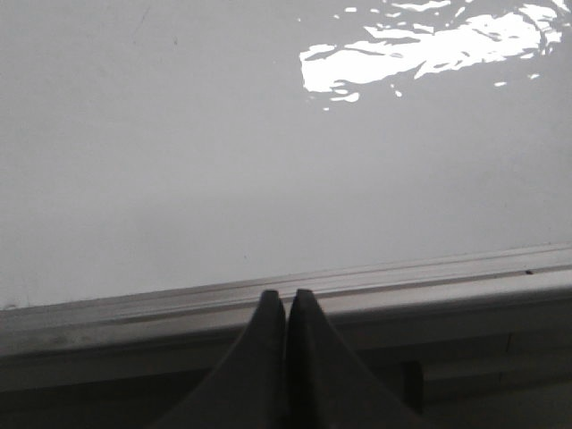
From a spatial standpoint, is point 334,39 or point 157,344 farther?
point 334,39

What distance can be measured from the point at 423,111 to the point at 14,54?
188 mm

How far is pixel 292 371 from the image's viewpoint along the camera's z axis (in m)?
0.099

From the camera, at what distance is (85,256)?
0.191 meters

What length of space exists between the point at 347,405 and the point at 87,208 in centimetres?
16.2

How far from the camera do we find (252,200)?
192mm

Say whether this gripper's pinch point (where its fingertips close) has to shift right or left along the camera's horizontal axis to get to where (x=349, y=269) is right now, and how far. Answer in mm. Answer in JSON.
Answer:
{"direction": "right", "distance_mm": 27}

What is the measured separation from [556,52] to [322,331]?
0.177 m

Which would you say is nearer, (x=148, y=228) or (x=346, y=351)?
(x=346, y=351)

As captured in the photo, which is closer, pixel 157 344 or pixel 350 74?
pixel 157 344

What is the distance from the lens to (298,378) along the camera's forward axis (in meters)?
0.091

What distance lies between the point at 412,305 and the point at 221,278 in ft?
0.260

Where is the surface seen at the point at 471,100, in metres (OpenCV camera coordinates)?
(0.081, -0.042, 0.194)

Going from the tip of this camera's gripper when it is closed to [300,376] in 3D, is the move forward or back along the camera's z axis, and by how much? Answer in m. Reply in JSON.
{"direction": "back", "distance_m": 0.030}

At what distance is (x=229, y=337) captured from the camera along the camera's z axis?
17.8 centimetres

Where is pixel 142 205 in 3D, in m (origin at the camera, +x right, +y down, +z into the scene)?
(-0.063, 0.004, 0.193)

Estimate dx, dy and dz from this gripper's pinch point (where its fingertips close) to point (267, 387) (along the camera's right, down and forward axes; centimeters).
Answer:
(-0.3, -0.3, -4.5)

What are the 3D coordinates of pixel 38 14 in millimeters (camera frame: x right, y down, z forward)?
(-115, -85, 207)

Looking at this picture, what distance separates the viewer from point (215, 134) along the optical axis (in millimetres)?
197

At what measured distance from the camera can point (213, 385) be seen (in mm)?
71

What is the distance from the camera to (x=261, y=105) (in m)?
0.198

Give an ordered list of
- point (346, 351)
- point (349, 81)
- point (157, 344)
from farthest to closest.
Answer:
1. point (349, 81)
2. point (157, 344)
3. point (346, 351)

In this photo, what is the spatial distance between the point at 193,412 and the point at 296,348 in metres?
0.035

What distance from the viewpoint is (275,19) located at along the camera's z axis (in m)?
0.203

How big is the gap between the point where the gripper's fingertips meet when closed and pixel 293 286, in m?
0.067

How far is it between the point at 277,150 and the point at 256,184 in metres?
0.018

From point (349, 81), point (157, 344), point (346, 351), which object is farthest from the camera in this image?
point (349, 81)
